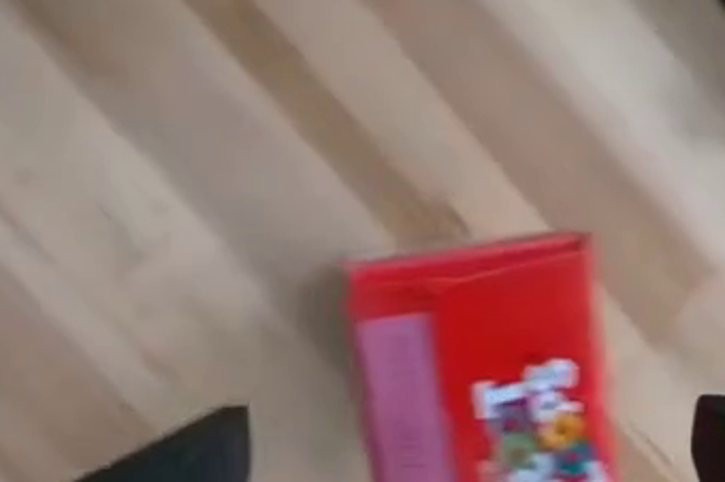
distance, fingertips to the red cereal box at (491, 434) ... 1.1 cm
